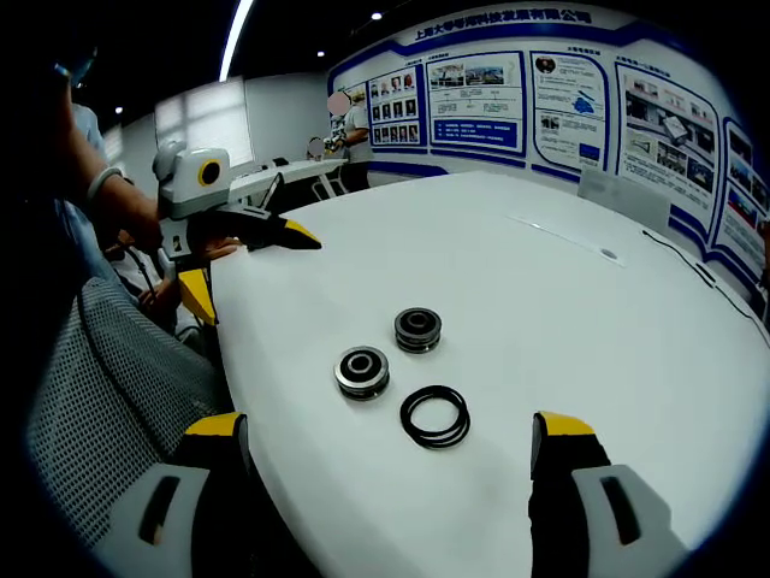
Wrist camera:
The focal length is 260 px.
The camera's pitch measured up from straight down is 56 degrees.
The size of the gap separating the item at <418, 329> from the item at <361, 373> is 2.6 cm.
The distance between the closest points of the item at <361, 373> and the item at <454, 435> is 1.8 cm.
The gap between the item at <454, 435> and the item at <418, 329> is 3.9 cm.
